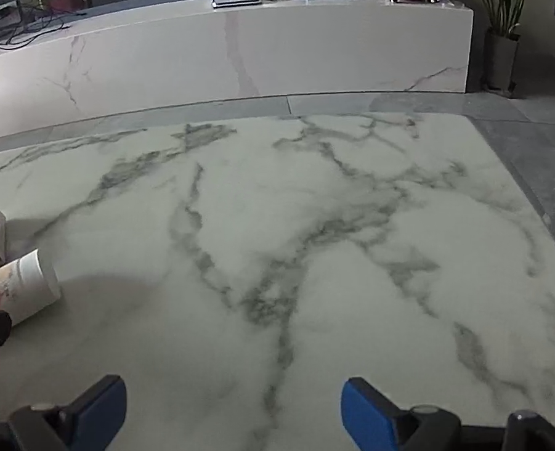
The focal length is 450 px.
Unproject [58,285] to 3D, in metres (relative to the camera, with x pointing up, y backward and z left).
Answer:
(-0.036, -0.266, 0.138)

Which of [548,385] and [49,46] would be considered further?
[49,46]

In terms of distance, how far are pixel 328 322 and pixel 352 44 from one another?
127.6 centimetres

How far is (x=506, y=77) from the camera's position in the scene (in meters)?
1.423

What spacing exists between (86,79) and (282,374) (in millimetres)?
1378

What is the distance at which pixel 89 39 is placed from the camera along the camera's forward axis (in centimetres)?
125.3

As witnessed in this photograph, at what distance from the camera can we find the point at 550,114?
1368 millimetres

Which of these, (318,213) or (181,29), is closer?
(318,213)

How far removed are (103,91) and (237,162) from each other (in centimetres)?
118.5

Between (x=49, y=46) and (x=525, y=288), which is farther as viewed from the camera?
(x=49, y=46)

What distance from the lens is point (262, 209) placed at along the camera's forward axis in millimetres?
321

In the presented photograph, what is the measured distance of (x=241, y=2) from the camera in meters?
1.299

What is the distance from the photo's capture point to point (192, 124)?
431 millimetres

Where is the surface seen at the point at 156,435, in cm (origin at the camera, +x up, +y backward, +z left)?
(-9.6, -19.2, 5.5)

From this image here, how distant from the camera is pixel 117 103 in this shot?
139.3cm

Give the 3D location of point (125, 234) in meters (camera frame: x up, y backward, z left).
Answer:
(-0.005, -0.308, 0.104)

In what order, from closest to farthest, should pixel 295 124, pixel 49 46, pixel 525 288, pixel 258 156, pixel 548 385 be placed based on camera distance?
1. pixel 548 385
2. pixel 525 288
3. pixel 258 156
4. pixel 295 124
5. pixel 49 46

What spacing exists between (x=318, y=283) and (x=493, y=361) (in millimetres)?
109

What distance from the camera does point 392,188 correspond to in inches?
13.20

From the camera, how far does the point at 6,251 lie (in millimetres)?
302

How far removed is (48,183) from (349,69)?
119.8 cm

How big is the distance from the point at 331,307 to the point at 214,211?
0.116 meters

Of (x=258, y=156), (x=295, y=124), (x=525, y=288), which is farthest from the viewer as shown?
(x=295, y=124)
